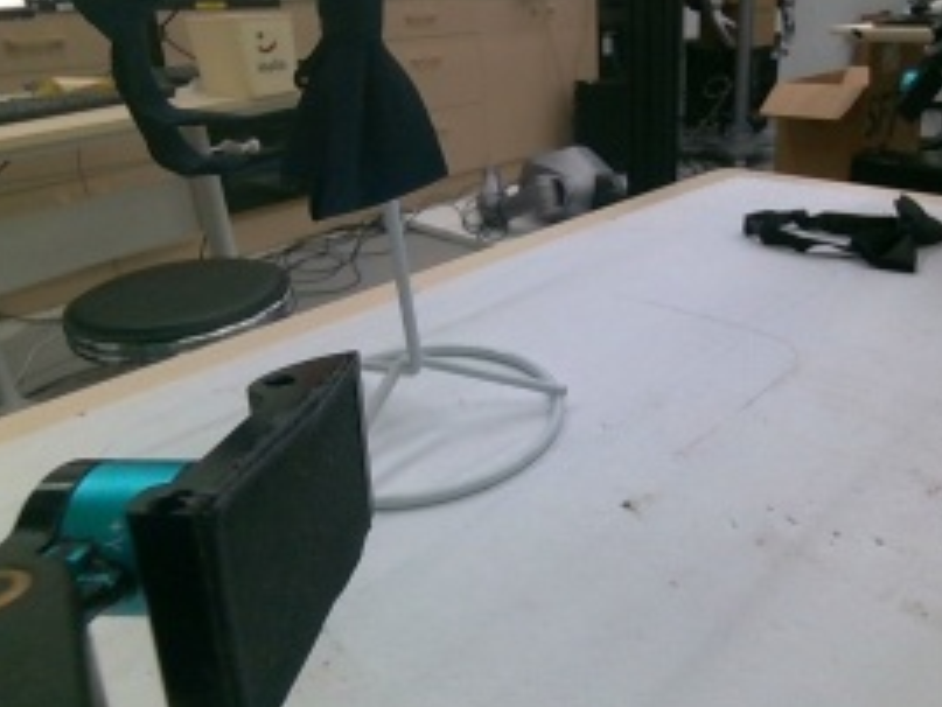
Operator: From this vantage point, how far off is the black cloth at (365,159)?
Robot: 22.8 centimetres.
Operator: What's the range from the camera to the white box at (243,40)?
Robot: 141.6 centimetres.
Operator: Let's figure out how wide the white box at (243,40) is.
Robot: 18.0 centimetres.
